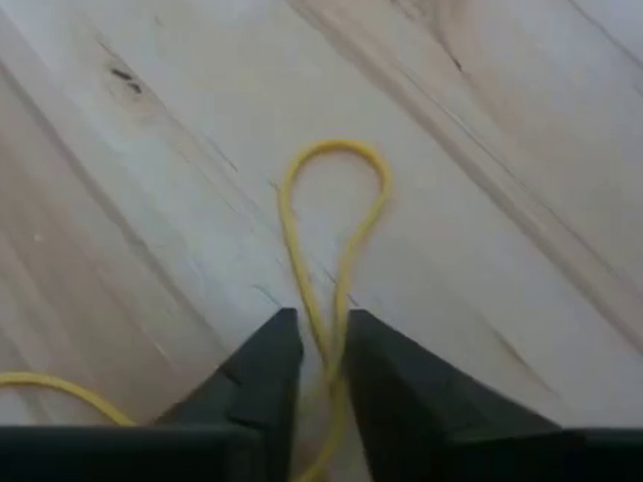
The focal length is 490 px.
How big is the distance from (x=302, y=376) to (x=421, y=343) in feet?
0.092

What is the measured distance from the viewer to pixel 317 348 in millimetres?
107

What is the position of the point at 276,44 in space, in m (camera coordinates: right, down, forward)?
(-0.012, -0.052, 0.128)

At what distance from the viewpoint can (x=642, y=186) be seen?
13.4 cm

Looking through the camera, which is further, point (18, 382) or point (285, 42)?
point (285, 42)

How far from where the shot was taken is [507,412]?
6.5cm

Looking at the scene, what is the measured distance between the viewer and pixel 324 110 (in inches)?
4.90

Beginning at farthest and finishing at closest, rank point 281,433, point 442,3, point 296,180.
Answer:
point 442,3 > point 296,180 > point 281,433

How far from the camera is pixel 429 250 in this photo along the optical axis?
118 mm

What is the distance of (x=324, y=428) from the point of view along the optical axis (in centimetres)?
10.2

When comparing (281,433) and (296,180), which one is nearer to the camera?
(281,433)

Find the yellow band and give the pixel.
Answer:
(330,256)

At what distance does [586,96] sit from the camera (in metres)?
0.140

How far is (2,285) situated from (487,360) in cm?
10.8

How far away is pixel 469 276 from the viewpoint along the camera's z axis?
0.118 metres

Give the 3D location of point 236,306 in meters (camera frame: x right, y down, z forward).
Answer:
(-0.019, 0.014, 0.106)

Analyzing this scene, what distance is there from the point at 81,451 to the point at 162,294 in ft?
0.235

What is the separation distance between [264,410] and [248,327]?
0.144 ft
